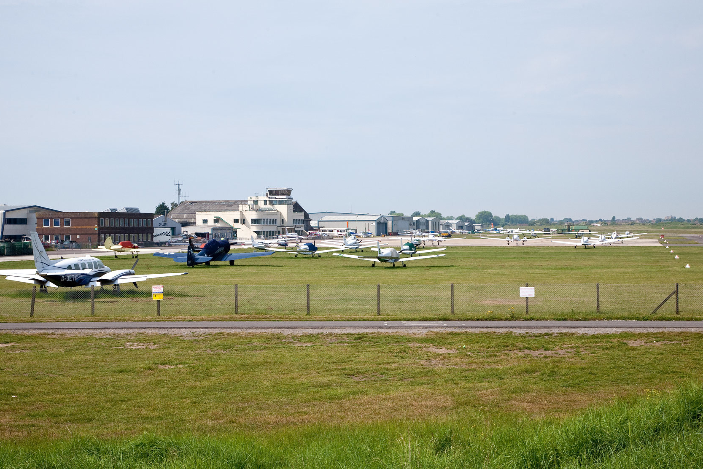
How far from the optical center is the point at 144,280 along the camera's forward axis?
36554mm

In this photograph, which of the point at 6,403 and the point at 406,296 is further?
the point at 406,296

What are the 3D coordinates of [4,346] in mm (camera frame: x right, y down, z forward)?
(-11578, 3740, 19214)

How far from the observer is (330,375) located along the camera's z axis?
15.7 metres

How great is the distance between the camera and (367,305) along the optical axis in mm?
29320

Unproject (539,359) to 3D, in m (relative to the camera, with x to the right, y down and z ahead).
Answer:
(5.63, 3.77, 17.41)

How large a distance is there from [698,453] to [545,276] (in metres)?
39.1

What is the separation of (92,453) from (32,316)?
18803 mm

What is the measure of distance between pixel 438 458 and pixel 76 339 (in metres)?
16.1

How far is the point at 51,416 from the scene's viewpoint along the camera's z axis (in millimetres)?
12024

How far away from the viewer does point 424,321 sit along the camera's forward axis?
2462 cm

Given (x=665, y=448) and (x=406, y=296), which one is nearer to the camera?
(x=665, y=448)

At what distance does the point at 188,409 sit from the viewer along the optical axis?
41.4 ft

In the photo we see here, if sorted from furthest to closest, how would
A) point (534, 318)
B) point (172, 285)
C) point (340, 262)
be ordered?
point (340, 262)
point (172, 285)
point (534, 318)

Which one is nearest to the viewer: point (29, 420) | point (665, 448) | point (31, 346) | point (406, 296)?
point (665, 448)

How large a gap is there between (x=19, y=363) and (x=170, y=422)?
8031 mm

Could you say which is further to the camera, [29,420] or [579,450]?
[29,420]

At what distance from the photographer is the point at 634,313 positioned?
25.8 meters

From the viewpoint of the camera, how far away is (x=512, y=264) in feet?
199

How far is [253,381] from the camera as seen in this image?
1506 centimetres

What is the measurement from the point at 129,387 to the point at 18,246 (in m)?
75.4

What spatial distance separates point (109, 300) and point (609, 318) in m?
25.7

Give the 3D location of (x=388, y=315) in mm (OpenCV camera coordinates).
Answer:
(1626, 3606, 25686)
